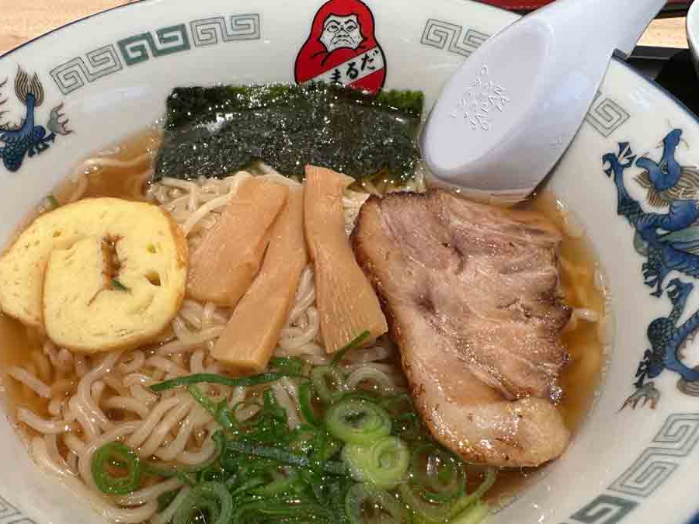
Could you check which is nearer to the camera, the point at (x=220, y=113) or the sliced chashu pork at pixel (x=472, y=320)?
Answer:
The sliced chashu pork at pixel (x=472, y=320) is in front.
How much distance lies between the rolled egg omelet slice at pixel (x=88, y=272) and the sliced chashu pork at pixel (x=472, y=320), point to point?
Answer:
About 4.4 inches, straight-line.
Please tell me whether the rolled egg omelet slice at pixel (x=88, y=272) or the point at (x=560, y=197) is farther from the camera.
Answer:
Farther: the point at (x=560, y=197)
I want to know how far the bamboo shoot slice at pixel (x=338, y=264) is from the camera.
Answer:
The camera is 9.9 inches from the bamboo shoot slice at pixel (x=338, y=264).
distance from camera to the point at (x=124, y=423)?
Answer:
Around 9.3 inches.
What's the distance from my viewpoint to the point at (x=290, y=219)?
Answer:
That's 10.5 inches.
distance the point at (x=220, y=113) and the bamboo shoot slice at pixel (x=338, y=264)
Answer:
My estimate is 3.6 inches.
